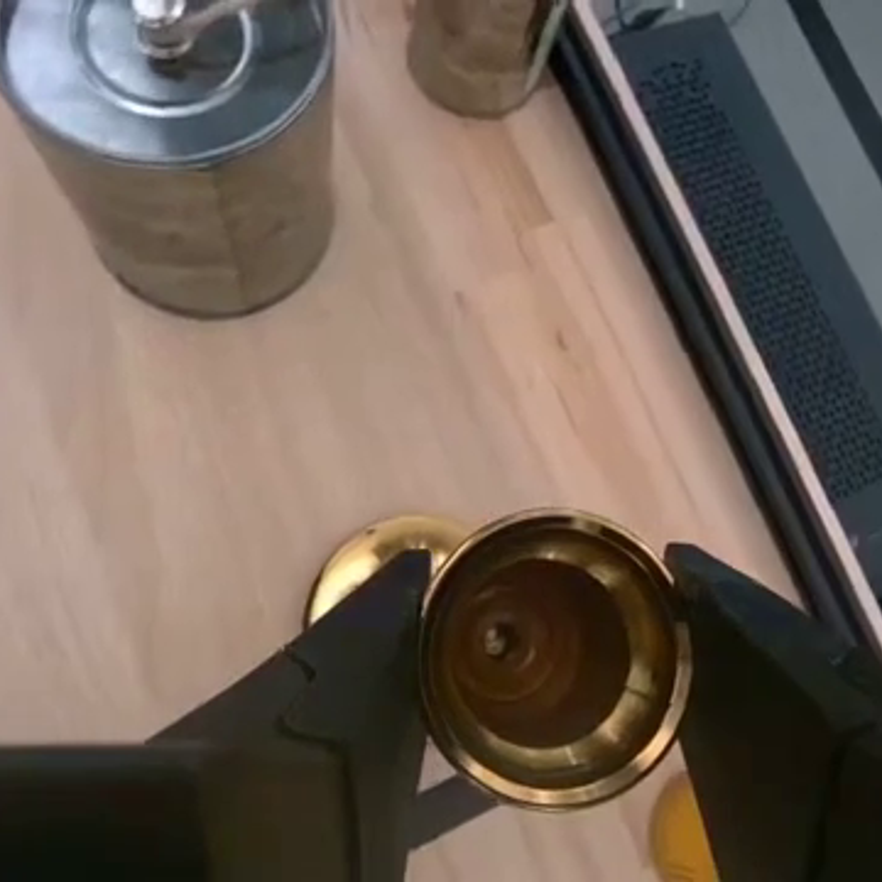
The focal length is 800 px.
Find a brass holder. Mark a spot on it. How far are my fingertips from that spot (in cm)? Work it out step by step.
Where the fingertips would meet: at (549, 580), depth ≈ 10.9 cm
Brass holder: at (540, 643), depth ≈ 10.0 cm
Ahead = object depth - fingertip depth = 10.0 - 10.9 = -0.9 cm
Right of the fingertips ≈ -0.2 cm
Down from the fingertips ≈ 0.6 cm
Distance = √(ahead² + right² + down²) = √((-0.9)² + (-0.2)² + 0.6²) = 1.1 cm
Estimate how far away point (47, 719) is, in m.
0.220
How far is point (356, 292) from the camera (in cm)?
26.0
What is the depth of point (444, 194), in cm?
43.4
